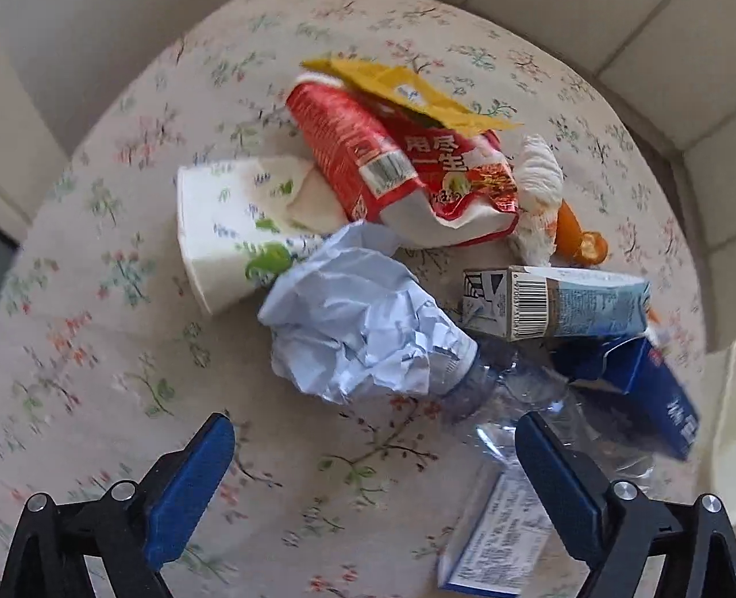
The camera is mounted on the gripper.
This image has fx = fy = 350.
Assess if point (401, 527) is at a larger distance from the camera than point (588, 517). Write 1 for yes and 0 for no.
1

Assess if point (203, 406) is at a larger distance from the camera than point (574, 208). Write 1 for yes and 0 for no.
0

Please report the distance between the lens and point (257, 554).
about 140 mm

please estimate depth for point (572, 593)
about 156 mm

